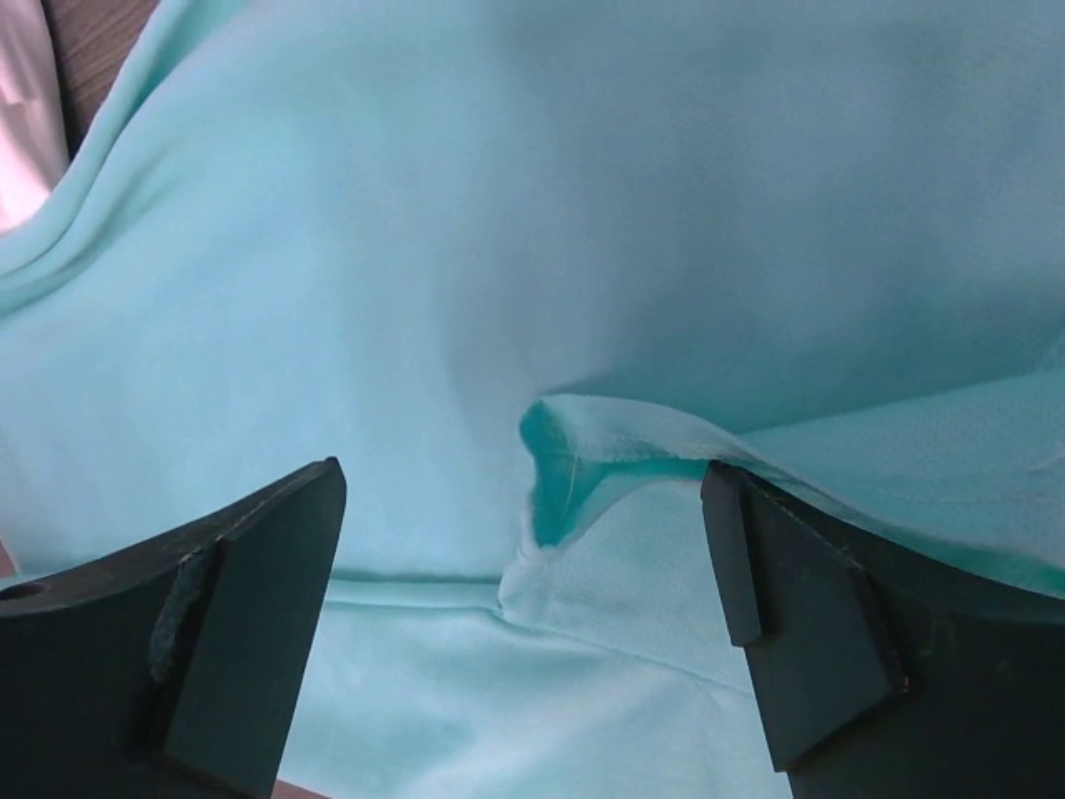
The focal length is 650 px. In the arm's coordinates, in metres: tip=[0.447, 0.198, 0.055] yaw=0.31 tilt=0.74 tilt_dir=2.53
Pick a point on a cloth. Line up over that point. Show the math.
Cloth: pixel (530, 258)
Spot straight below the gripper: (566, 445)
Gap right in the picture ~ -0.017 m
Gap up in the picture ~ 0.045 m
Picture right, in the arm's axes = (cos(yaw), sin(yaw)) = (cos(0.31), sin(0.31)) = (0.952, 0.305)
Picture up, in the arm's axes = (-sin(yaw), cos(yaw)) = (-0.305, 0.952)
Move = gap right * picture right + gap up * picture up = -0.017 * (0.952, 0.305) + 0.045 * (-0.305, 0.952) = (-0.030, 0.038) m
New position = tip + move = (0.447, 0.198) + (-0.030, 0.038) = (0.417, 0.236) m
Distance to move = sqrt((-0.030)**2 + 0.038**2) = 0.048 m
Lined up to begin with (within 0.02 m)? 0.048 >= 0.02, so no
